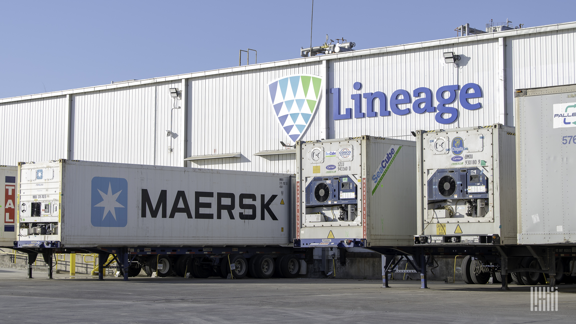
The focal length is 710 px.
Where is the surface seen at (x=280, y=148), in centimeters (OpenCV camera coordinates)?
(-36, -62, 3183)

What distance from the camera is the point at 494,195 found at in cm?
1684

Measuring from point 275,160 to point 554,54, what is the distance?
12.7 m

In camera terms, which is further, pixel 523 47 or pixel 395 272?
pixel 523 47

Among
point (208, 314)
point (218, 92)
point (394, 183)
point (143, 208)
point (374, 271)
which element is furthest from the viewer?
point (218, 92)

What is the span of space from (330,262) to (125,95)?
1450 centimetres

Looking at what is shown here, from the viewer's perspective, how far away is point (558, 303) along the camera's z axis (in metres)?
13.7

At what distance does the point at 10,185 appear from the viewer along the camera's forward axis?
2648 centimetres

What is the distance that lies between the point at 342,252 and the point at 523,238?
13.5m

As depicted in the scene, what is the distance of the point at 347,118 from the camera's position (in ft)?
98.5

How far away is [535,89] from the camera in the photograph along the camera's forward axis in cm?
1605

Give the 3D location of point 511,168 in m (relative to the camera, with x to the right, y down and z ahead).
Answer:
(5.46, 0.17, 17.33)

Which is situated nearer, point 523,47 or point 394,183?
point 394,183

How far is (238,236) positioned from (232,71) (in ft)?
33.4

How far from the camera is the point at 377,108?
29.3m

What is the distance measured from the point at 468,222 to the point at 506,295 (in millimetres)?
1913

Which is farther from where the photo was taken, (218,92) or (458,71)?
(218,92)

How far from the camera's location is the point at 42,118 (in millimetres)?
39219

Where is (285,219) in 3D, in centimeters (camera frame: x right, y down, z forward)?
(-10, 225, 2750)

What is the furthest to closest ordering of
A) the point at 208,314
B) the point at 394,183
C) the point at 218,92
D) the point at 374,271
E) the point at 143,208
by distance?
1. the point at 218,92
2. the point at 374,271
3. the point at 143,208
4. the point at 394,183
5. the point at 208,314

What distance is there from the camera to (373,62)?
29.5 m

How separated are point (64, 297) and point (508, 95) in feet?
58.1

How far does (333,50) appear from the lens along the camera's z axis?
1334 inches
